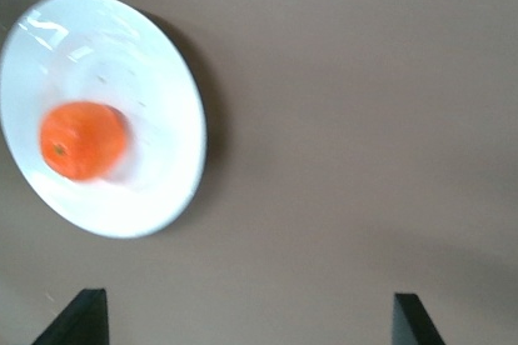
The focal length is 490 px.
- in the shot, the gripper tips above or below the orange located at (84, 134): below
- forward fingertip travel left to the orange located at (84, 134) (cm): 26
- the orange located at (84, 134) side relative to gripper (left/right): left
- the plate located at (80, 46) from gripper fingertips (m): 0.37
